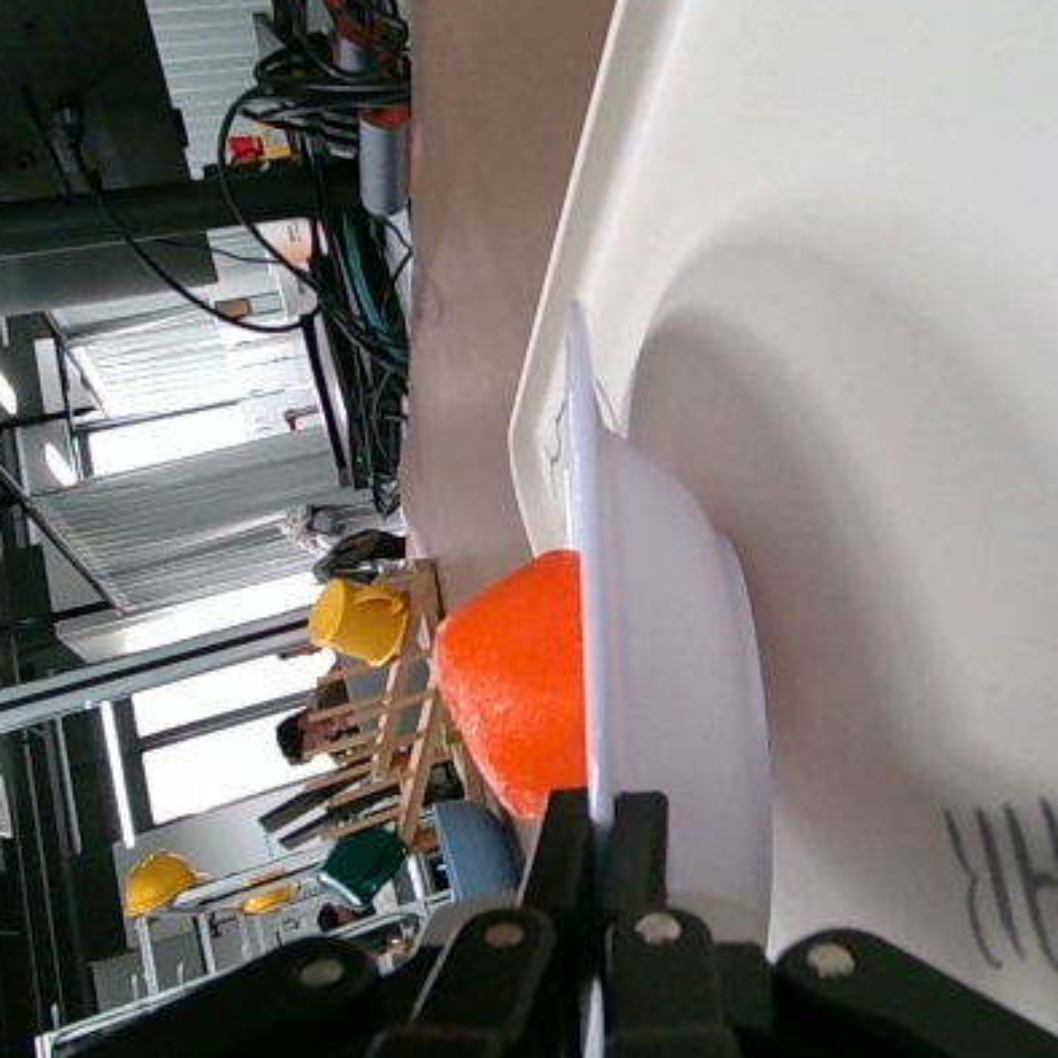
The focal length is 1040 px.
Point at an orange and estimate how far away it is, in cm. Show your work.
Position in the image: (506, 651)
Edge pixels: (506, 577), (515, 813)
Apparent size = sqrt((515 - 506)**2 + (813 - 577)**2) = 236 px
Actual size ~ 5.7 cm
Distance = focal length * actual size / apparent size = 1040 * 5.7 / 236 = 25.1 cm
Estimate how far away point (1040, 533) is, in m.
0.153
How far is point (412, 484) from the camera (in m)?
1.015
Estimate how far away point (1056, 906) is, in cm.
17.2
